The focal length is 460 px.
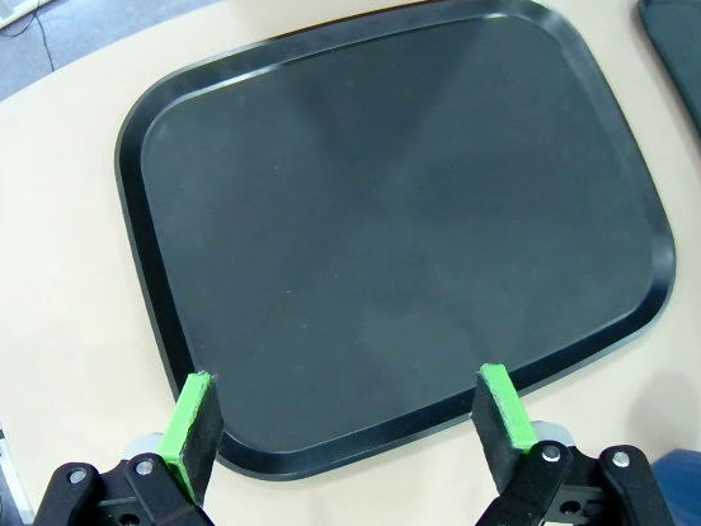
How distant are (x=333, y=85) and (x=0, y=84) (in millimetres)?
1582

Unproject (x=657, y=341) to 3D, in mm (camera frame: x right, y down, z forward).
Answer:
(221, 57, 277)

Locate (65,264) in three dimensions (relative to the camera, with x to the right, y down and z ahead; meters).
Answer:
(-0.189, 0.002, 0.265)

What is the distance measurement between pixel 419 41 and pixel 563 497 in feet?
0.957

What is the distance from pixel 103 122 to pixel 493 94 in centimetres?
27.1

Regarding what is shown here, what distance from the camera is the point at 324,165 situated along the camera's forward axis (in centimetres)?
27.7

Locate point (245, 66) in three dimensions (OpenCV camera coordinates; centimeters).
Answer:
(-6.9, -13.0, 28.1)

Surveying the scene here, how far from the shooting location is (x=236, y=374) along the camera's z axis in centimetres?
25.8

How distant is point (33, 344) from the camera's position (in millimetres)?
256

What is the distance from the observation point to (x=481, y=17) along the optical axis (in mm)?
298

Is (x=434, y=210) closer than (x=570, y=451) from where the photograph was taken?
No

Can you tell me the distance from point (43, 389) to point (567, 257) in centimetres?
35.9

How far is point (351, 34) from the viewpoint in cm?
28.7

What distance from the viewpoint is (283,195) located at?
27.4cm

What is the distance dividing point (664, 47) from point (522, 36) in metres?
0.154

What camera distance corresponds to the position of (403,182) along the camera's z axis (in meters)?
0.278

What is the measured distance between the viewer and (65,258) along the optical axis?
26.5 cm

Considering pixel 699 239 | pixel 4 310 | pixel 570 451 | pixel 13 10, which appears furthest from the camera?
pixel 13 10

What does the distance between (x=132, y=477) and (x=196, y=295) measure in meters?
0.183

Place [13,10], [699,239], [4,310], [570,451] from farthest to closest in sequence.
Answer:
[13,10], [699,239], [4,310], [570,451]

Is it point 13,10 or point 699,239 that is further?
point 13,10

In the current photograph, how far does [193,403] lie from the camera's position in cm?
11.8
